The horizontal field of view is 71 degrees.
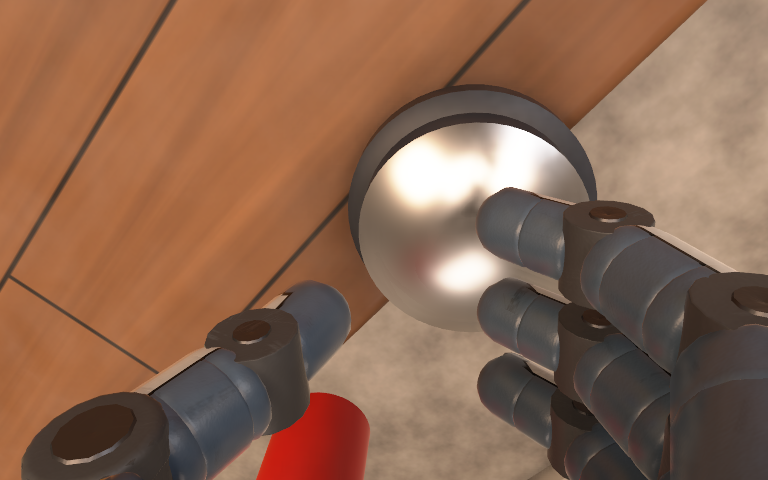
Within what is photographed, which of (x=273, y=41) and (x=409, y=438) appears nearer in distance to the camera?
(x=273, y=41)

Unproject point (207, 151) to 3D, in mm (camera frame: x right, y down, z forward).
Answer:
(-75, -38, 231)

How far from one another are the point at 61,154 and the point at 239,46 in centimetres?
9.7

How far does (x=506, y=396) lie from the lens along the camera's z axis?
13.1cm

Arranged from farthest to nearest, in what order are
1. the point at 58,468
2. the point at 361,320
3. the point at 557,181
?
1. the point at 361,320
2. the point at 557,181
3. the point at 58,468

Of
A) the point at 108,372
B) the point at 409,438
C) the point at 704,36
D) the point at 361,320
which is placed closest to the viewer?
the point at 361,320

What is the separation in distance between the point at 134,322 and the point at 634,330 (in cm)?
25.3

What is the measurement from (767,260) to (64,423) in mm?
1354

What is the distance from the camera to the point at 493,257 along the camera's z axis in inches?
7.49

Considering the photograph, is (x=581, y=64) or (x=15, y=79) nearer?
(x=581, y=64)

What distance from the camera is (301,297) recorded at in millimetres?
125

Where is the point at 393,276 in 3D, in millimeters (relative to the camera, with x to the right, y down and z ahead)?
(4, 14, 205)

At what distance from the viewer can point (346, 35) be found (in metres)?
0.206

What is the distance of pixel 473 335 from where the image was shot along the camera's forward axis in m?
1.280

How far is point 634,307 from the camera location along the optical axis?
8.4 cm

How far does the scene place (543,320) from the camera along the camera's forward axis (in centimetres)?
11.5

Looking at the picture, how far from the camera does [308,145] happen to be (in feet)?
0.741

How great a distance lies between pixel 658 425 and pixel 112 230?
0.240 meters

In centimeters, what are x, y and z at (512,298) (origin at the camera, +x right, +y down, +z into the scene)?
(2.9, 1.3, 12.2)

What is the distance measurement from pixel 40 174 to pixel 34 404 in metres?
0.145

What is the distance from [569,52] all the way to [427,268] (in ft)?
0.317

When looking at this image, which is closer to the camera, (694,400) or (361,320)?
(694,400)

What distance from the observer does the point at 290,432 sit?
17.5 centimetres
